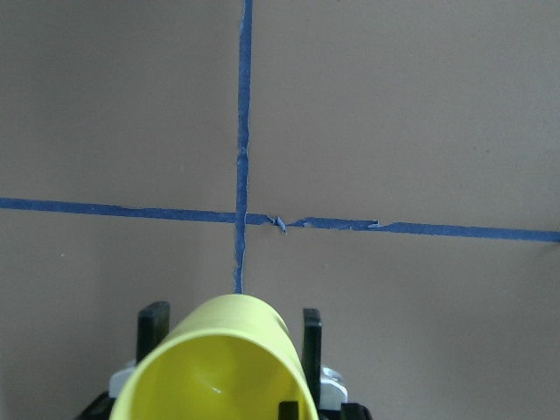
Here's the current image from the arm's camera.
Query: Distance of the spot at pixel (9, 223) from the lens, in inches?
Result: Roughly 15 in.
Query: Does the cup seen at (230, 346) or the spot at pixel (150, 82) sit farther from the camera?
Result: The spot at pixel (150, 82).
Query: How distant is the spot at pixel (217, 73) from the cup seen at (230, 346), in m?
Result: Roughly 0.24 m.
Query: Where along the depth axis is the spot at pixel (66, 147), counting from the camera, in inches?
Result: Roughly 14 in.
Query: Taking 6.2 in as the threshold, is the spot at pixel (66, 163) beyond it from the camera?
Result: Yes.
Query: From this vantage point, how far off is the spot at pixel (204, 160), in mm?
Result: Roughly 358 mm.
